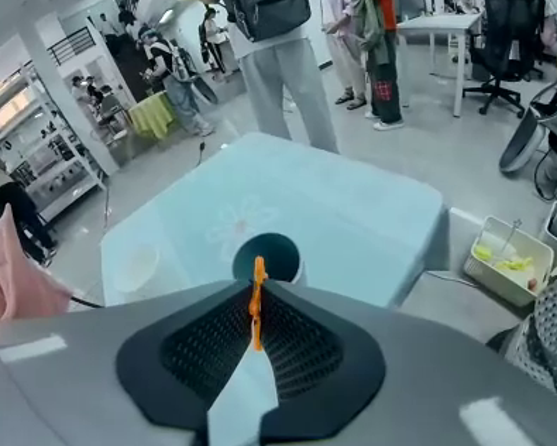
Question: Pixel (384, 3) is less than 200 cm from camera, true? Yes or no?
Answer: yes

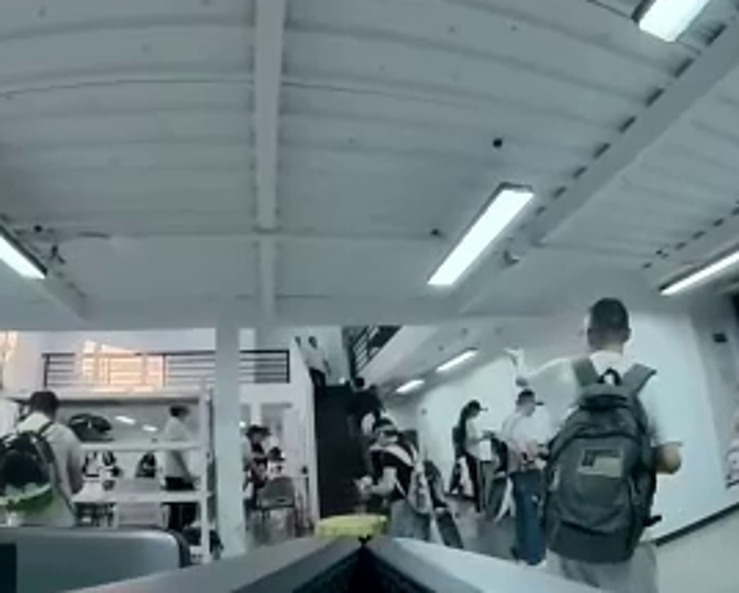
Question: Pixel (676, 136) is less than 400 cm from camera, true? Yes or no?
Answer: yes

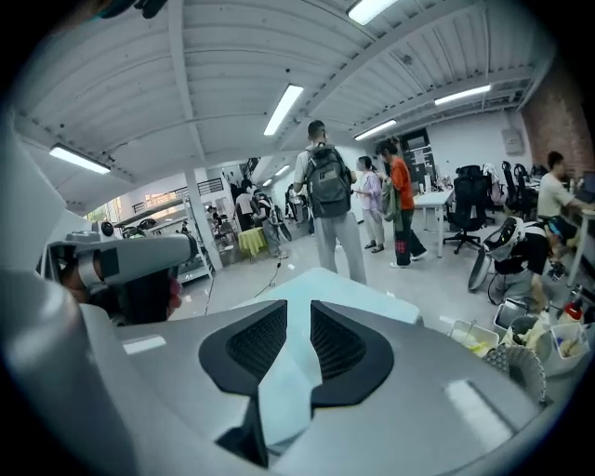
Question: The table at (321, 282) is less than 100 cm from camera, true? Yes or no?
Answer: yes

